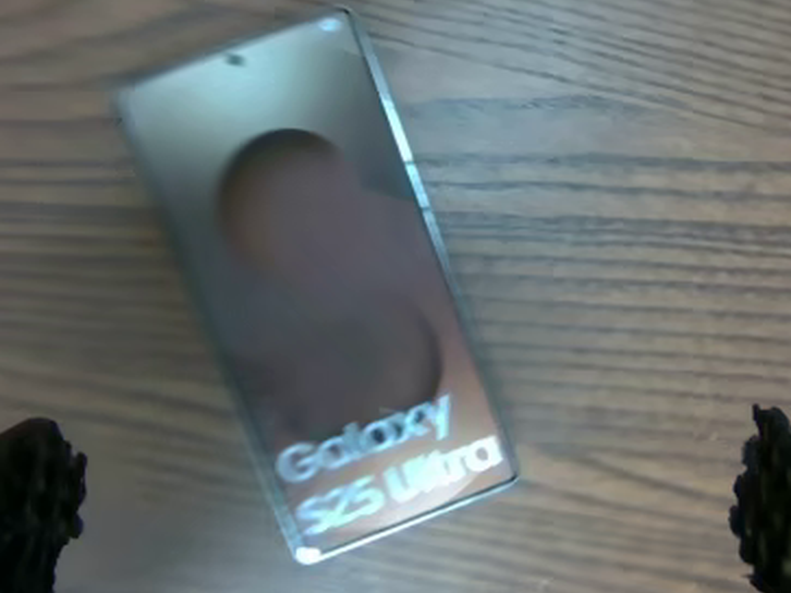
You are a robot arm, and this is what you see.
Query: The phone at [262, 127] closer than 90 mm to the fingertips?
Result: Nope
